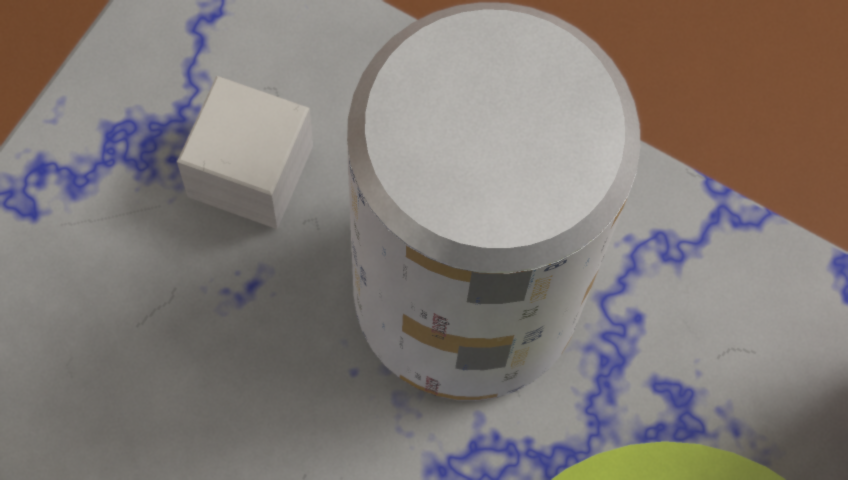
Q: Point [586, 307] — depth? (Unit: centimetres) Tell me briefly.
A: 47.1 centimeters.
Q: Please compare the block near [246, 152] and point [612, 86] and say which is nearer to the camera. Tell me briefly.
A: Point [612, 86] is nearer.
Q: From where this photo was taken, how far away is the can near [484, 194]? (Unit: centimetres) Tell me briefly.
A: Around 35.1 centimeters.
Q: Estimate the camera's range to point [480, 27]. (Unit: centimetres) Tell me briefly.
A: 36.5 centimeters or so.
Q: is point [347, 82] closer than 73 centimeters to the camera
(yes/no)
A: Yes
